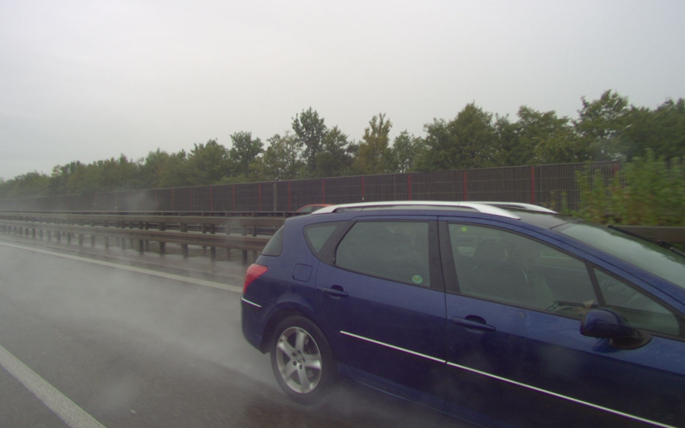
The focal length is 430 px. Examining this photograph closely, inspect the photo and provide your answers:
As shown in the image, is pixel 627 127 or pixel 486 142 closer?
pixel 627 127

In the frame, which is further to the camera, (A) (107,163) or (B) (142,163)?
(A) (107,163)

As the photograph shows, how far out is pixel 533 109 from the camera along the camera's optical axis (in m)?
30.7

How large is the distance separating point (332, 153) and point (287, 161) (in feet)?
16.0

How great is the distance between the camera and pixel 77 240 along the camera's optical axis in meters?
16.7

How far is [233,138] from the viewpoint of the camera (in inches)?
1923

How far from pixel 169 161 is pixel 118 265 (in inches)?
1781

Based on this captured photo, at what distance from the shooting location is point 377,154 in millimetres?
36383

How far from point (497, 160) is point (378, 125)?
11684mm

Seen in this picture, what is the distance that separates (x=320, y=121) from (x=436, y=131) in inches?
637

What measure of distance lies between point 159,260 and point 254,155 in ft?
130

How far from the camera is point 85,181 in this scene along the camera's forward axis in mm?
67010

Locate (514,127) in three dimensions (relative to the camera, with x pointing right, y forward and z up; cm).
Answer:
(1198, 3070, 592)

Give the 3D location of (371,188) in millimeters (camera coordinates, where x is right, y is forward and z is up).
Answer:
(2139, 32648, 1864)

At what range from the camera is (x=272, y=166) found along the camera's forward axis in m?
43.0

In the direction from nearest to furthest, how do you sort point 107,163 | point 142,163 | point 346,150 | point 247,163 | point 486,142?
point 486,142 < point 346,150 < point 247,163 < point 142,163 < point 107,163

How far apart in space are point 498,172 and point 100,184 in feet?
199

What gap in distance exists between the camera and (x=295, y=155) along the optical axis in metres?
44.5

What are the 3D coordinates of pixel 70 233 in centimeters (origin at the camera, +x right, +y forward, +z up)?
(-1077, 1628, -75)

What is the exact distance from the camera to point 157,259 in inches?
459

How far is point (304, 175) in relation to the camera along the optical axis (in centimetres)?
3837

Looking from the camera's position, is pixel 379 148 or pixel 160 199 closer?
pixel 379 148

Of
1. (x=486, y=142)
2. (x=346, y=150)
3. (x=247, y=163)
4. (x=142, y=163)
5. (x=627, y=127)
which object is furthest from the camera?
(x=142, y=163)
